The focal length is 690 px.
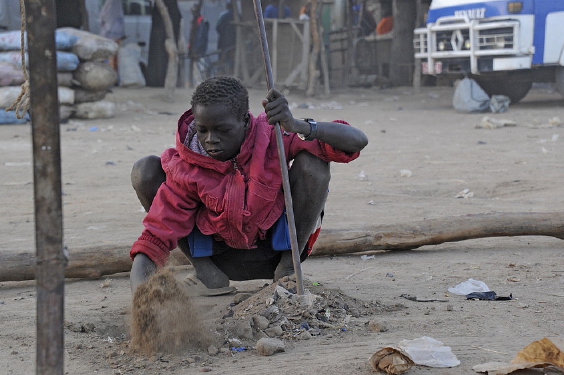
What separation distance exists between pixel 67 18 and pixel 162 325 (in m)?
12.3

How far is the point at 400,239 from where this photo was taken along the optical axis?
3552 millimetres

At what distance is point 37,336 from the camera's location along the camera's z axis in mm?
1259

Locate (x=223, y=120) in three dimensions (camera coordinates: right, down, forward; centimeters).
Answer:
(-21, -24, 244)

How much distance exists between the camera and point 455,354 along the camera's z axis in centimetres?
217

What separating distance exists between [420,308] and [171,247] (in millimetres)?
999

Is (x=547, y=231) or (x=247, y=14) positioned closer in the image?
(x=547, y=231)

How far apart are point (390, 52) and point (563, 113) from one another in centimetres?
712

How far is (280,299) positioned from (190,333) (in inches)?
15.5

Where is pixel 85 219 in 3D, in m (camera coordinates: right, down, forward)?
(-1.28, 0.21, 4.48)

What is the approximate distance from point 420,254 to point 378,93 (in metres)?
11.8

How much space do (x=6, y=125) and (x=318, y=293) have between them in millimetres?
8427

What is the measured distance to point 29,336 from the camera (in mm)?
2480

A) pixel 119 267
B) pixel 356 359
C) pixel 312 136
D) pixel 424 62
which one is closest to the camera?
pixel 356 359

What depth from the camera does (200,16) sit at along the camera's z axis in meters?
15.4

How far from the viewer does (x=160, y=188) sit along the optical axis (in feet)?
8.70

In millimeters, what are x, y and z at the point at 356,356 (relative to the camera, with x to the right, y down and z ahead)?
(235, 528, 2165)

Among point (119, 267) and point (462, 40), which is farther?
point (462, 40)

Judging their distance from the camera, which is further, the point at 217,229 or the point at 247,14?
the point at 247,14

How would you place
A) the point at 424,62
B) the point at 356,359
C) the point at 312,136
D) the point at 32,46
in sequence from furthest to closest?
the point at 424,62
the point at 312,136
the point at 356,359
the point at 32,46

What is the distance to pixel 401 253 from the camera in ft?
12.1

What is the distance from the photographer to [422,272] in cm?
331

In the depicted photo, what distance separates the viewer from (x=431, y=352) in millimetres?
2101
